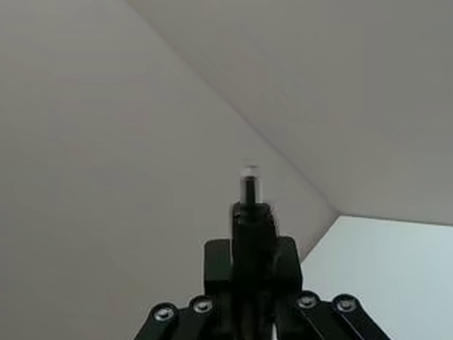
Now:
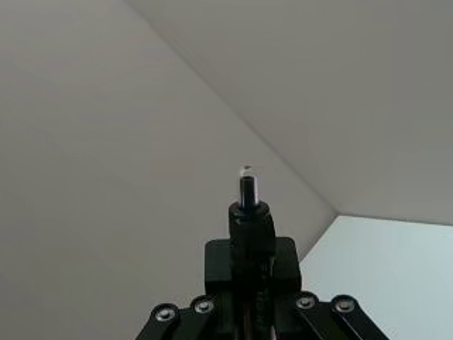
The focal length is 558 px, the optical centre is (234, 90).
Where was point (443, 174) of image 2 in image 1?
[445, 173]
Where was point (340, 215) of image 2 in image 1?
[342, 215]
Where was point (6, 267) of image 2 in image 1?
[6, 264]
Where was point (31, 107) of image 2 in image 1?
[32, 105]
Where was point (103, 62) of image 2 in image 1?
[105, 60]
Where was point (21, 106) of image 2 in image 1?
[23, 104]
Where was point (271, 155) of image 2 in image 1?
[272, 155]
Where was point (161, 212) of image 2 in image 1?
[162, 210]
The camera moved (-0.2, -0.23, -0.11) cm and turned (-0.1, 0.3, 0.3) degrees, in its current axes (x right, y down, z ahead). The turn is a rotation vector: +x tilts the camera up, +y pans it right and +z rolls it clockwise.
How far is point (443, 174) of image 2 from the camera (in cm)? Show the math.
Same point in image 1: (445, 173)
Lens distortion: small
Without the rotation = (445, 173) rotated by (0.1, -0.3, -0.3) degrees = (442, 171)
Disparity in y = 171 - 174 = -3 px, too small to triangulate
Depth ≈ 55.0 cm
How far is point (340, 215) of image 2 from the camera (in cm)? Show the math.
Same point in image 1: (342, 215)
Lens distortion: small
Without the rotation = (342, 215) rotated by (0.1, -0.3, -0.3) degrees = (340, 213)
Disparity in y = 213 - 215 = -2 px, too small to triangulate
Depth ≈ 86.1 cm
